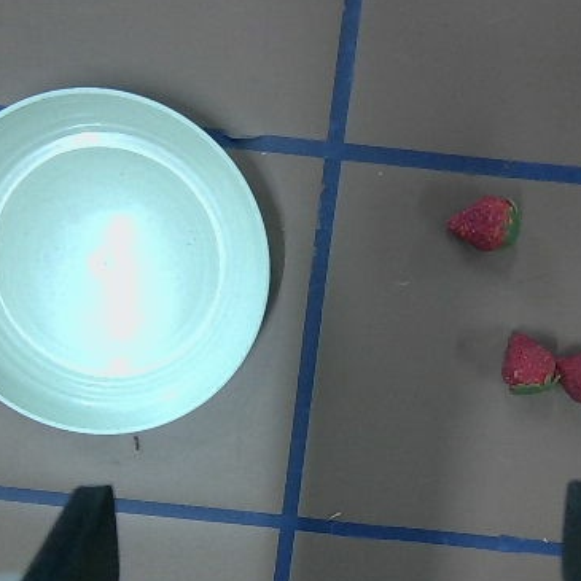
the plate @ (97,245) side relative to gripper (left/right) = Left.
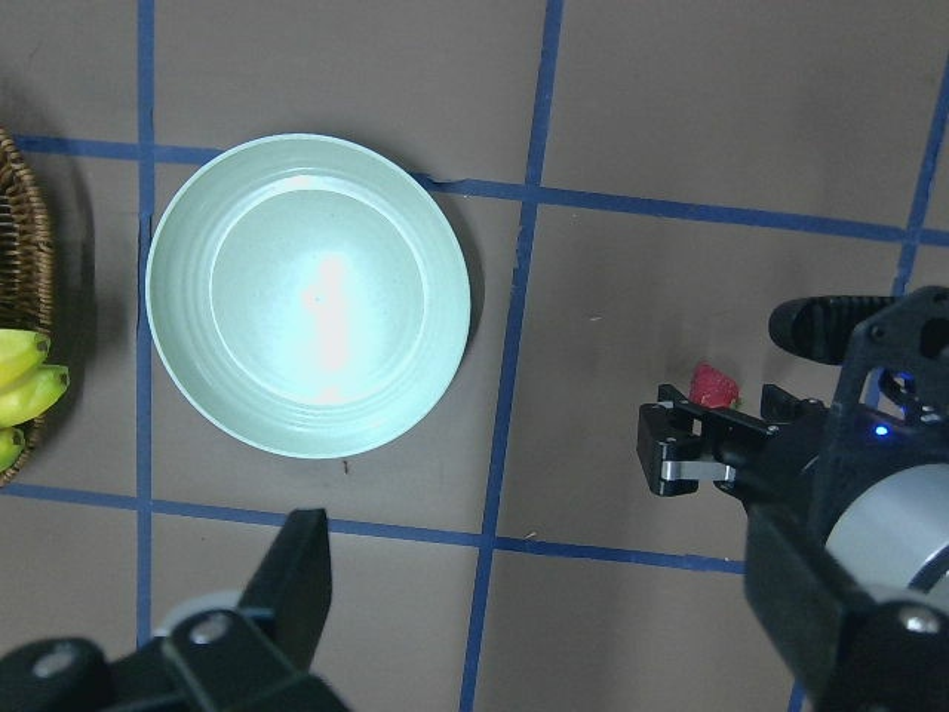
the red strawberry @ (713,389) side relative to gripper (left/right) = Right.
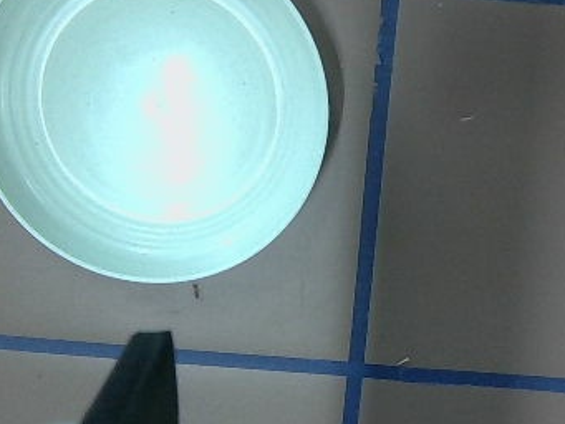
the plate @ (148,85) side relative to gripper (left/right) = Left.
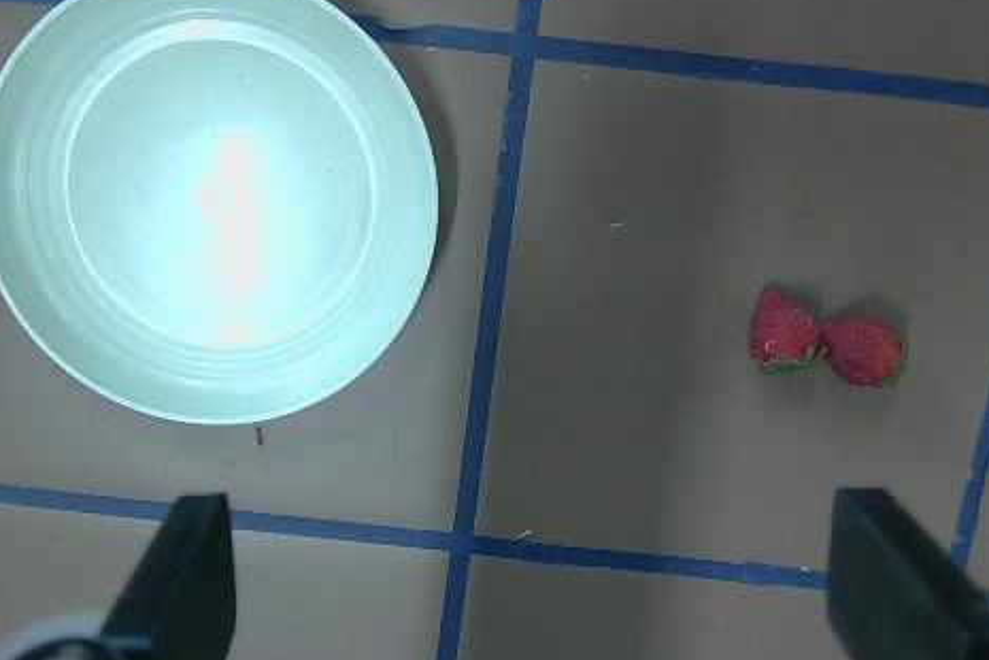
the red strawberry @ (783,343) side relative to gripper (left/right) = Right.
